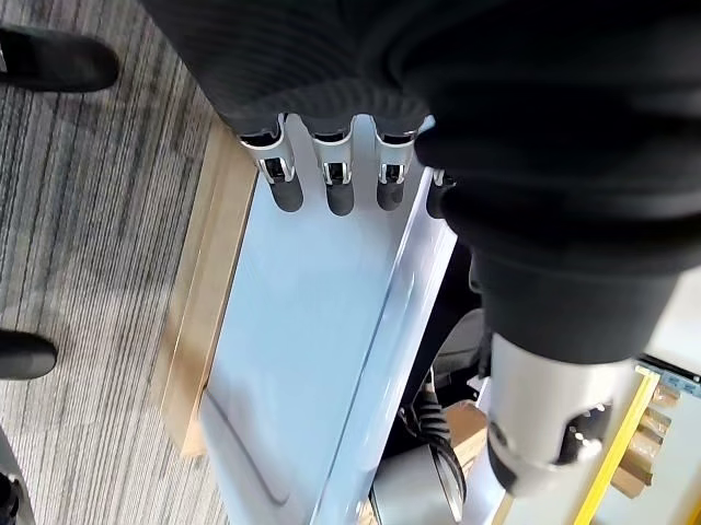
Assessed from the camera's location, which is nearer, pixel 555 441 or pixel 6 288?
pixel 555 441

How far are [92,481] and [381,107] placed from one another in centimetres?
89.0

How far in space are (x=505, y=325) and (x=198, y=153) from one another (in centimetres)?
63.1

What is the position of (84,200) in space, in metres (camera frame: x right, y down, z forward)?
(-0.406, -0.122, 0.512)

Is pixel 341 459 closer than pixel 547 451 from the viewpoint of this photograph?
No

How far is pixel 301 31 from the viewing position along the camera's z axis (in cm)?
6.1

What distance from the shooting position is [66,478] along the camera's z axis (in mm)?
629

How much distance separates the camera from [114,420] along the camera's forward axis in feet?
2.134

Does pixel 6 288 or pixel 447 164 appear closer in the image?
pixel 447 164

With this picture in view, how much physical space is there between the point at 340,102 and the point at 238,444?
14.74 inches

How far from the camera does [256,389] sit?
1.155 feet

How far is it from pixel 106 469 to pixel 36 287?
1.301 feet

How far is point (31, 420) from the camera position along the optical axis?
0.565m

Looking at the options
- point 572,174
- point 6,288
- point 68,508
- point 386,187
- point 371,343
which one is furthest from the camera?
point 68,508

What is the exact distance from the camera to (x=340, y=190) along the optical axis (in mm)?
171

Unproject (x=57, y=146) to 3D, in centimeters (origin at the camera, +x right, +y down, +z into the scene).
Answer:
(-41.6, -18.9, 47.3)

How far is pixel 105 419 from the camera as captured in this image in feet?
2.098

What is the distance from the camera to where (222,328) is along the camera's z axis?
0.449m

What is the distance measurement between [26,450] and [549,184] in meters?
0.843

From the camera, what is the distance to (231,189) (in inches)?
18.91

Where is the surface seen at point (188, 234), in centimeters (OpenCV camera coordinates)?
(-29.4, -8.3, 59.8)

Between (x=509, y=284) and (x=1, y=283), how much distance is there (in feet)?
2.245

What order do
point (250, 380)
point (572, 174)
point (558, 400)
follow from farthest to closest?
point (250, 380) > point (558, 400) > point (572, 174)
